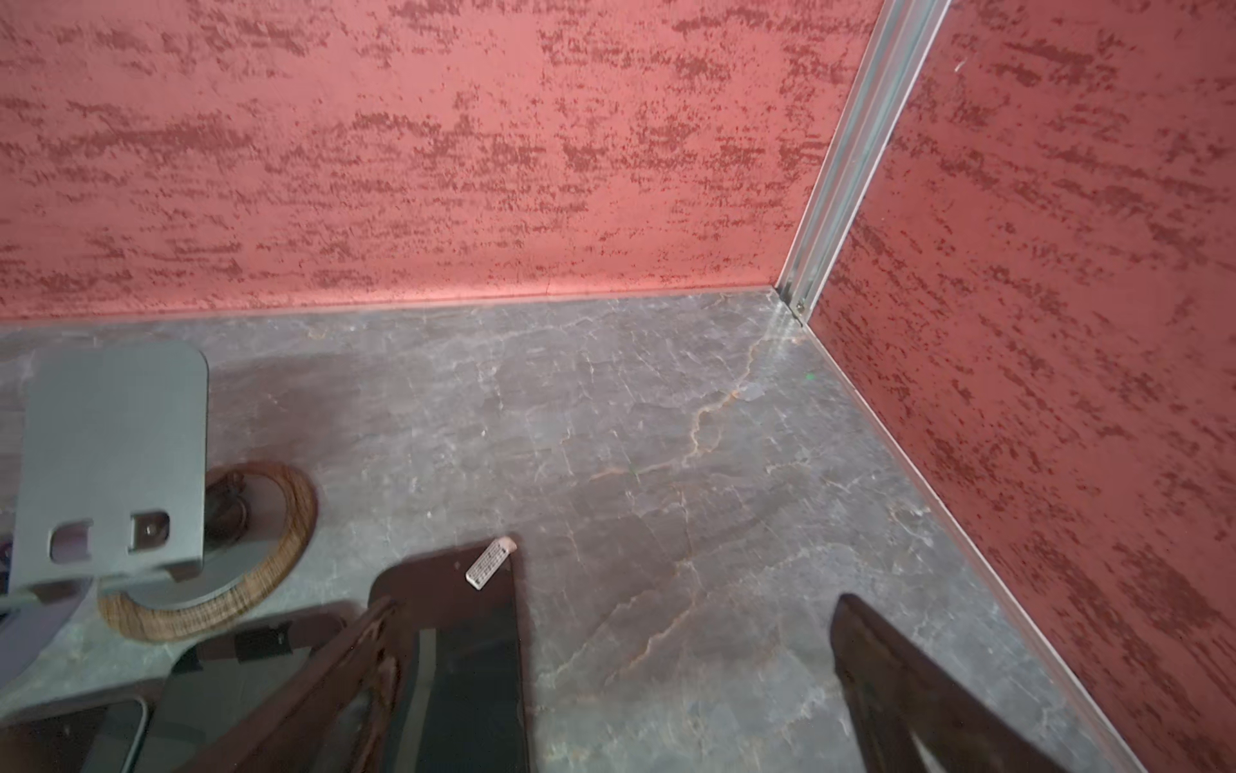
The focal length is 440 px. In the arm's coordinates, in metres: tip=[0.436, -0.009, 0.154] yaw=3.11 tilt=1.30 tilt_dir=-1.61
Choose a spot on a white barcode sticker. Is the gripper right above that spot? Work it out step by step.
White barcode sticker: at (499, 549)
Spot straight below the gripper: (591, 754)
Gap right in the picture: about -0.053 m
Gap up in the picture: about 0.080 m
Picture right, in the arm's axes = (cos(yaw), sin(yaw)) = (cos(3.11), sin(3.11)) = (-1.000, 0.032)
Picture up, in the arm's axes = (-sin(yaw), cos(yaw)) = (-0.032, -1.000)
Move = gap right * picture right + gap up * picture up = -0.053 * (-1.000, 0.032) + 0.080 * (-0.032, -1.000) = (0.050, -0.082) m
Target = tip + move = (0.436, -0.009) + (0.050, -0.082) = (0.486, -0.091) m
Distance to move = sqrt(0.050^2 + (-0.082)^2) = 0.096 m
Lined up (within 0.02 m)? 0.096 >= 0.02, so no
